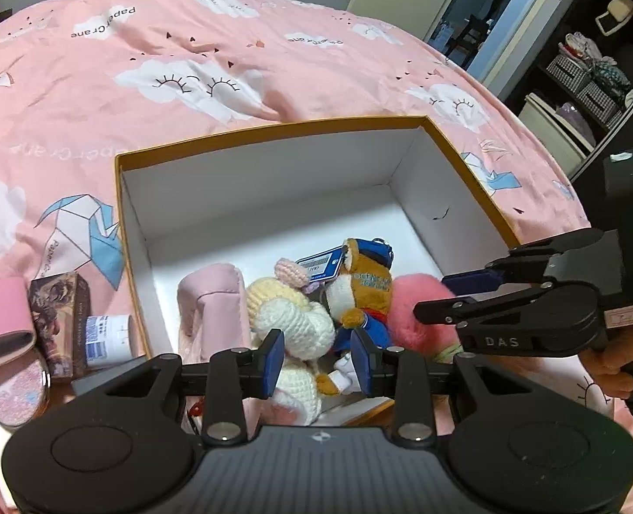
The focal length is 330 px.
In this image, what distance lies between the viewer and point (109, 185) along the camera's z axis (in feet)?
0.948

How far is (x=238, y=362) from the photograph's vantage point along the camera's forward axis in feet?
0.339

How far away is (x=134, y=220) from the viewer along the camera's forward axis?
0.234m

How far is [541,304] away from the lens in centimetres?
14.8

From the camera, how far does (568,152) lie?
147.5cm

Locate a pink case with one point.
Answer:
(1, 312)

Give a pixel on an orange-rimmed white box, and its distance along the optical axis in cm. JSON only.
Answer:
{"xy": [275, 131], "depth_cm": 25.3}

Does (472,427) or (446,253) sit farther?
(446,253)

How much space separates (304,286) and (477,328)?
5.16 inches

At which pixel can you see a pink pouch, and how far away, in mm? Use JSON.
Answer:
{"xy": [210, 299], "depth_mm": 187}

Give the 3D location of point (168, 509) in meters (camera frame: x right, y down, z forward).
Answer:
(-0.025, 0.042, 0.038)

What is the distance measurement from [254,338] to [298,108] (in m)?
0.332

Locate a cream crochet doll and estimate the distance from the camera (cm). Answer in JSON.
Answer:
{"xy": [289, 317], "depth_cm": 20.3}

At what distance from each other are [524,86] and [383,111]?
2.068 metres

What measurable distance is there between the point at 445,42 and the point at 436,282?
5.487m

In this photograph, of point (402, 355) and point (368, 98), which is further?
point (368, 98)

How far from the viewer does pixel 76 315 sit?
0.677 feet

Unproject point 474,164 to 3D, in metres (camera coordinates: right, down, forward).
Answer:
(0.230, -0.136, 0.423)

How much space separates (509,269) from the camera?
0.736 ft

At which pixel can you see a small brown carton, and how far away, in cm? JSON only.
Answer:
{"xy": [62, 308], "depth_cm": 20.0}

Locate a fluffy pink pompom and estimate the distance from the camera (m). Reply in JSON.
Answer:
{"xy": [406, 298], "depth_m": 0.263}

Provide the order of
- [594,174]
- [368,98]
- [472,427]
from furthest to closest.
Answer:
[594,174]
[368,98]
[472,427]

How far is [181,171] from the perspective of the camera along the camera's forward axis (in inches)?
9.31
